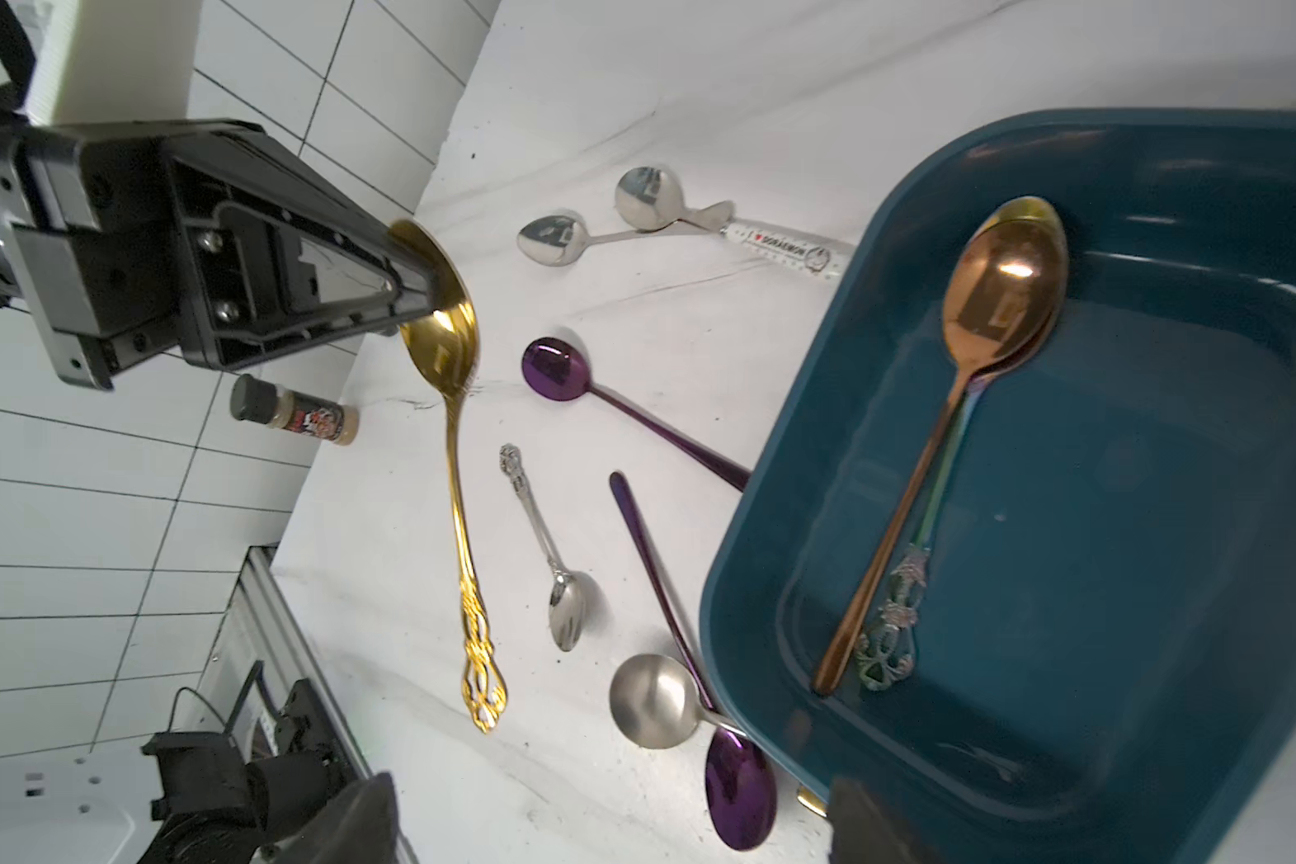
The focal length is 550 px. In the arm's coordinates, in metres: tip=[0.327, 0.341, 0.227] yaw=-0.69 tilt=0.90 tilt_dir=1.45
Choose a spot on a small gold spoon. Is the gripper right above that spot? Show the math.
Small gold spoon: at (441, 335)
Where the gripper would land: (857, 711)
Offset right in the image ≈ -0.084 m
Offset up in the image ≈ 0.121 m
Image right, in the arm's axes = (cos(yaw), sin(yaw)) = (cos(-0.69), sin(-0.69)) = (0.771, -0.637)
Image up, in the arm's axes = (-sin(yaw), cos(yaw)) = (0.637, 0.771)
Move = offset right × image right + offset up × image up = -0.084 × (0.771, -0.637) + 0.121 × (0.637, 0.771) = (0.012, 0.147) m
Goal = tip + move = (0.327, 0.341) + (0.012, 0.147) = (0.339, 0.488) m
Length of the move = √(0.012² + 0.147²) = 0.147 m
Lined up (within 0.02 m)? 0.147 ≥ 0.02, so no
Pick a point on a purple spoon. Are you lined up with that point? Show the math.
Purple spoon: at (738, 775)
Where the gripper would land: (857, 711)
Offset right in the image ≈ -0.057 m
Offset up in the image ≈ -0.030 m
Image right, in the arm's axes = (cos(yaw), sin(yaw)) = (cos(-0.69), sin(-0.69)) = (0.771, -0.637)
Image up, in the arm's axes = (-sin(yaw), cos(yaw)) = (0.637, 0.771)
Move = offset right × image right + offset up × image up = -0.057 × (0.771, -0.637) + (-0.030) × (0.637, 0.771) = (-0.063, 0.013) m
Goal = tip + move = (0.327, 0.341) + (-0.063, 0.013) = (0.264, 0.354) m
Length of the move = √((-0.063)² + 0.013²) = 0.064 m
Lined up (within 0.02 m)? 0.064 ≥ 0.02, so no
